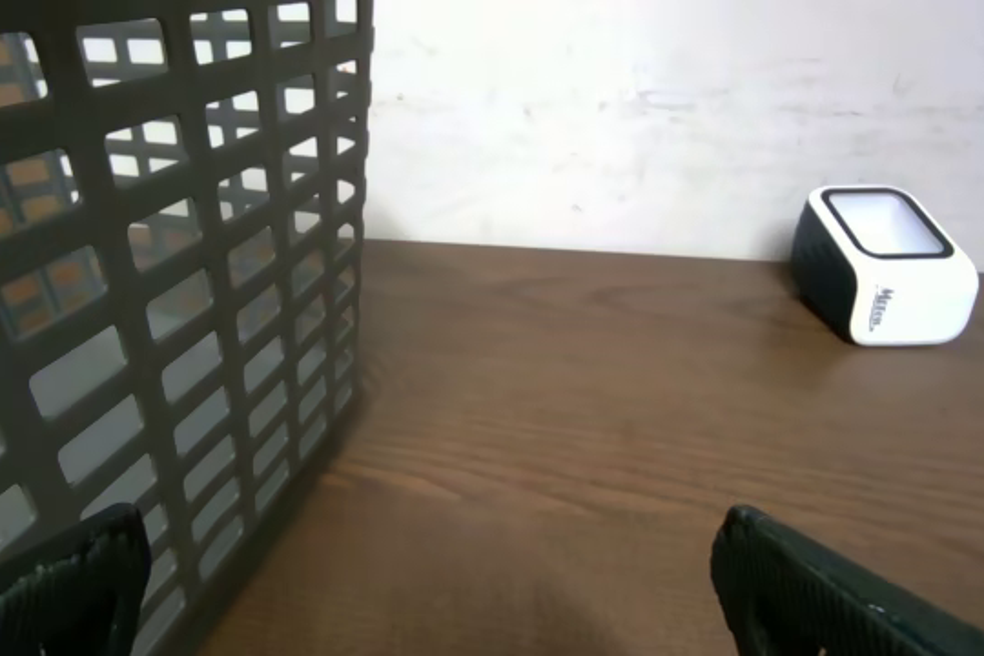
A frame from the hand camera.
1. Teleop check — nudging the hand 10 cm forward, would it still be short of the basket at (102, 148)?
No
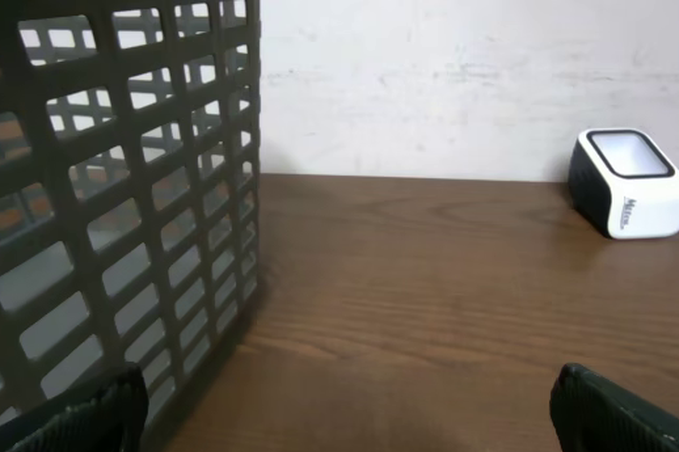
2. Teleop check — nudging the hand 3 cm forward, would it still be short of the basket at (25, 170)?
Yes
